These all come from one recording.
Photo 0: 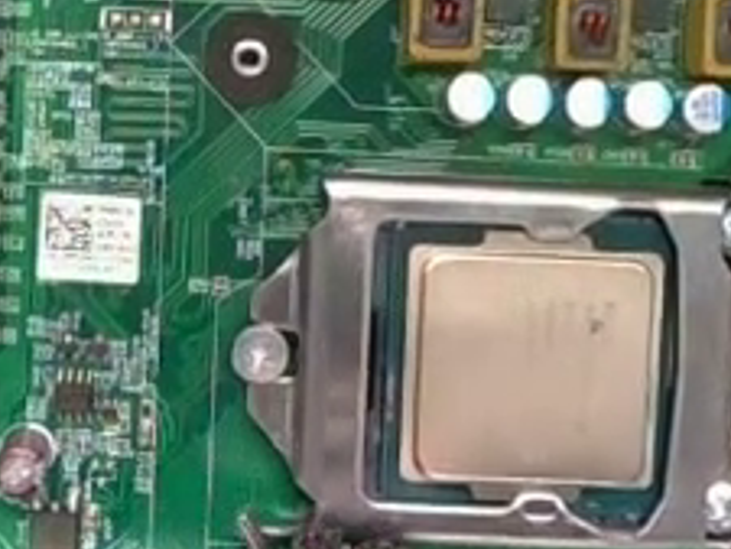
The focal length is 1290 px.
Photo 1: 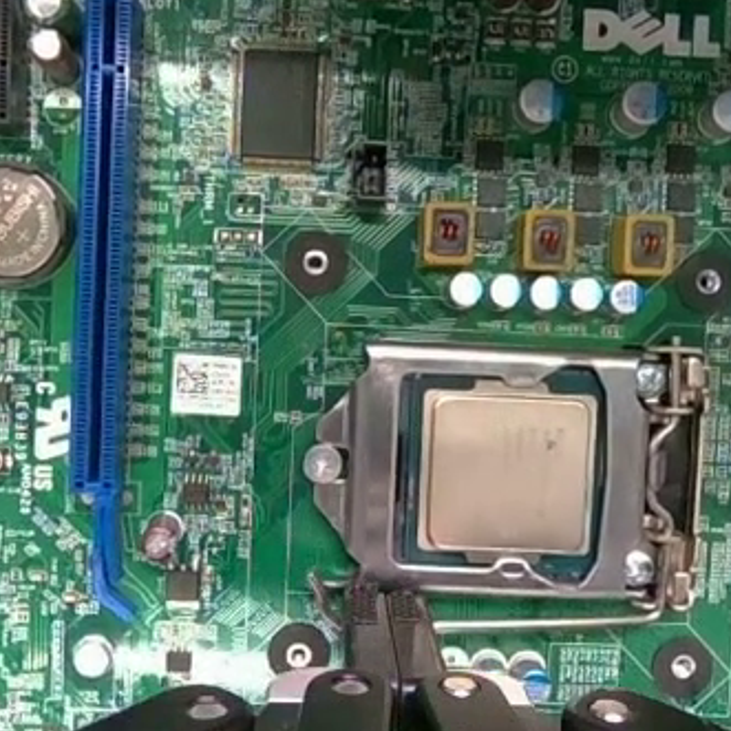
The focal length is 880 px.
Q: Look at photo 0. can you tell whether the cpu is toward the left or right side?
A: right
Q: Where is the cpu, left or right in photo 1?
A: right
